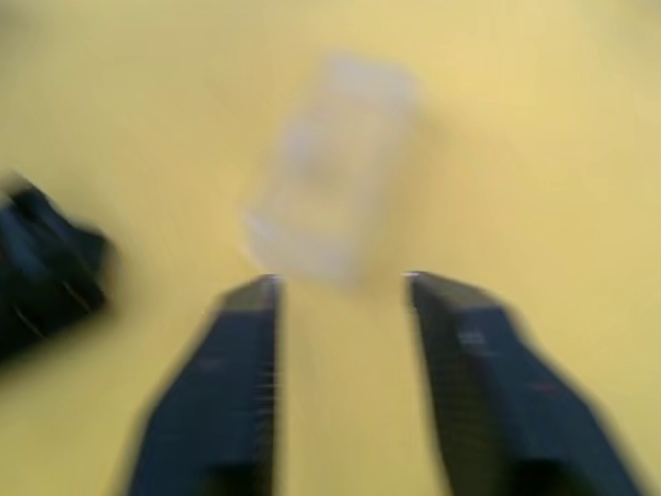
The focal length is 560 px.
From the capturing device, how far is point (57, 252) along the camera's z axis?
0.162m

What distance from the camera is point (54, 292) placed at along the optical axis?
163mm

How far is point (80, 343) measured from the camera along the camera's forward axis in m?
0.174

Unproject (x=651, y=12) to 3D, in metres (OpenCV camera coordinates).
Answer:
(0.173, -0.127, 0.308)

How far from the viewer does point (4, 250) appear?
0.520 ft

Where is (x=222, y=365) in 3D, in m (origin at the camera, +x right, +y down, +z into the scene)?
(-0.014, 0.015, 0.069)

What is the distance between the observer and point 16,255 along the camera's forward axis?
0.520 feet

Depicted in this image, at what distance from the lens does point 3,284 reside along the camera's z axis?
0.154 meters

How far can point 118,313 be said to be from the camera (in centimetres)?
18.0

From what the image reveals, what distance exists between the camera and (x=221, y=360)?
70 mm

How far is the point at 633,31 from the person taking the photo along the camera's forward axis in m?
0.297
